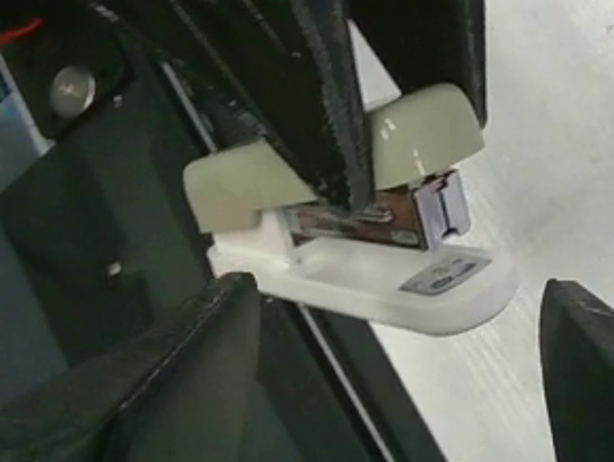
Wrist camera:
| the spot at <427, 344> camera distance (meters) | 0.395 |
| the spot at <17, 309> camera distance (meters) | 0.513 |
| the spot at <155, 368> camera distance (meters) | 0.101 |
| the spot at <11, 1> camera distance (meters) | 0.488 |
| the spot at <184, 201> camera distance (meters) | 0.464 |
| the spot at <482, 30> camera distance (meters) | 0.176 |
